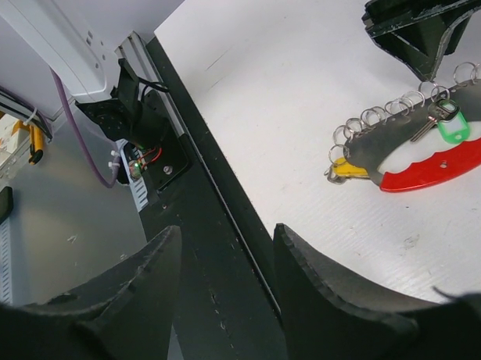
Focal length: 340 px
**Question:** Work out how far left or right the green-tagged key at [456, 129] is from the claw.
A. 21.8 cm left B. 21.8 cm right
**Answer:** B.

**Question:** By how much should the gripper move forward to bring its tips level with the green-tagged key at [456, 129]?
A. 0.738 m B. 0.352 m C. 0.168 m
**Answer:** C.

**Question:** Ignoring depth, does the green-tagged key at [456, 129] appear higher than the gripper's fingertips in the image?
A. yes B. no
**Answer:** A.

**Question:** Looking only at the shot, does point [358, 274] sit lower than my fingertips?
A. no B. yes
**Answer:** B.

